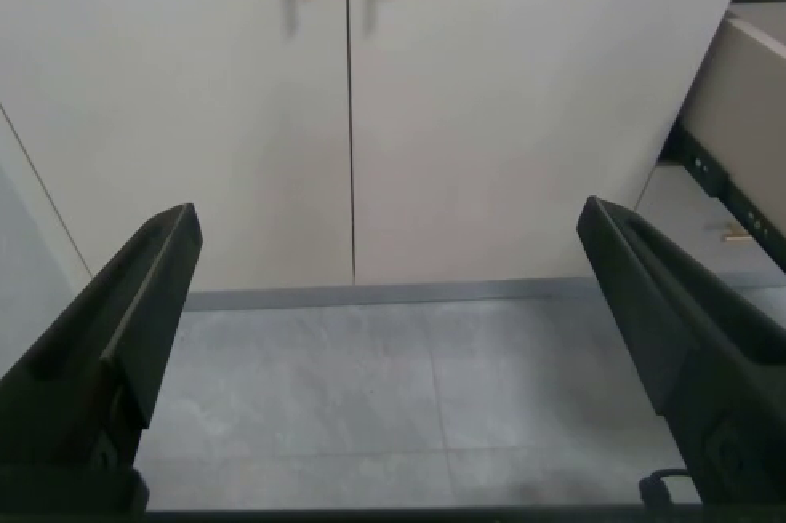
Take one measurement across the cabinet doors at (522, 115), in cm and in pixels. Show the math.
Actual size ≈ 41.4 cm
Endpoints: (352, 115), (674, 115)
Apparent size = 674 − 352 = 322 px
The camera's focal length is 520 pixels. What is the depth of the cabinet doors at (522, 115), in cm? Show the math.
Depth = focal length × actual size / apparent size = 520 × 41.4 / 322 = 66.9 cm
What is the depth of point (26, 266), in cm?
69.5
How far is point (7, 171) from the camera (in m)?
0.657
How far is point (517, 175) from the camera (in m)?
0.722
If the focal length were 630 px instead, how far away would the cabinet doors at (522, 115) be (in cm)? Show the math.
Depth = focal length × actual size / apparent size = 630 × 41.4 / 322 = 81.0 cm
